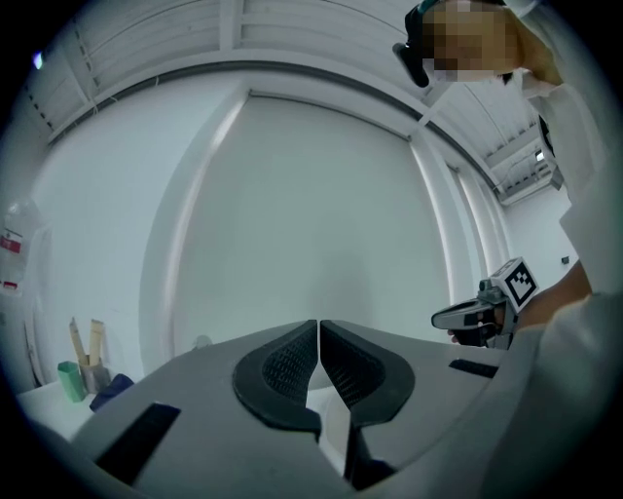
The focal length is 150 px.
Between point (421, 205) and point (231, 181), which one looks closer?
point (231, 181)

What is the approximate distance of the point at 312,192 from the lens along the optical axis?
66.1cm

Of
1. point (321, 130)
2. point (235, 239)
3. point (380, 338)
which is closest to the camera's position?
point (380, 338)

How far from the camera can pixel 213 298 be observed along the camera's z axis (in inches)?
17.18

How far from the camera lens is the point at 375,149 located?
3.011 feet

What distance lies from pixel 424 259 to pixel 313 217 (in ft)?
2.326

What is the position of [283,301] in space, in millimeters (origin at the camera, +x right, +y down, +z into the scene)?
(-110, 189, 503)

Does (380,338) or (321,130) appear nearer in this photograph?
(380,338)

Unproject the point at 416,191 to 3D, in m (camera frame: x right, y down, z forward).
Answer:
(0.751, -0.426, 0.924)

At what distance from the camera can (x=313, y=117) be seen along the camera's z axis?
33.43 inches

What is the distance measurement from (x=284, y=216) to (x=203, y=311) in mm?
467

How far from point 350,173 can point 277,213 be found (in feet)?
1.595

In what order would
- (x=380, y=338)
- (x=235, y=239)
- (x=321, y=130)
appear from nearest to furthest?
1. (x=380, y=338)
2. (x=235, y=239)
3. (x=321, y=130)

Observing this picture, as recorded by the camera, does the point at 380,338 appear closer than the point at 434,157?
Yes

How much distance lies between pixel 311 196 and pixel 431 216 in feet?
2.985

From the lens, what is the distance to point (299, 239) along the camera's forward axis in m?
0.582

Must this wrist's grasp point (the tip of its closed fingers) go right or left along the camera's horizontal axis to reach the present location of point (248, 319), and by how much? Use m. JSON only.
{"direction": "left", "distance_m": 0.234}

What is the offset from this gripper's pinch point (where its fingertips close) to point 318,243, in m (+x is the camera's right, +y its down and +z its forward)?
(0.009, -0.077, 0.491)

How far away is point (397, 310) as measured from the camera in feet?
2.046

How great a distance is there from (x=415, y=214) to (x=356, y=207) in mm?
464

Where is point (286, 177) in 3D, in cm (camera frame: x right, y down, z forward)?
(-13.1, -33.4, 64.5)

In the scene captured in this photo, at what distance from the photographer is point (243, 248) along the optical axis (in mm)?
513

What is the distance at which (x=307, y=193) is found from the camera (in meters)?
0.651

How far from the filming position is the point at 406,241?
75.1cm

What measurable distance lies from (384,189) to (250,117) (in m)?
0.965

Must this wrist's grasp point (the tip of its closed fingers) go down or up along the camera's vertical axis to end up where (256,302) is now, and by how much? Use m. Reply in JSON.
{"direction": "down", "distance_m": 0.134}

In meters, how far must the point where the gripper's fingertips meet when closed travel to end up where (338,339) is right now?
0.026
